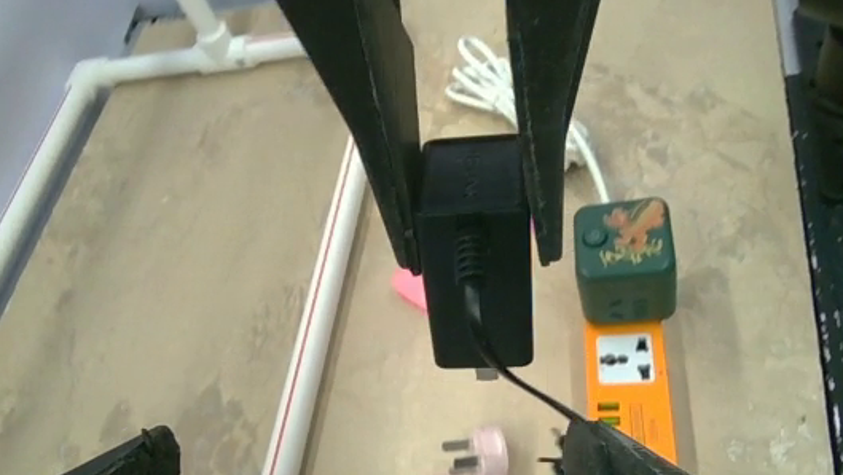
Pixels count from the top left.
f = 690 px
Which way should the camera pan to bring the orange power strip to the centre of the view, left or right?
A: left B: right
B: right
Making a two-panel strip of the orange power strip and the black plug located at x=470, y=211 arranged as they are in the photo, which panel goes on the left, the black plug or the orange power strip?
A: the black plug B: the orange power strip
A: the black plug
If the camera fired its flash, would the black plug catch less of that light than the orange power strip?
A: yes B: no
B: no
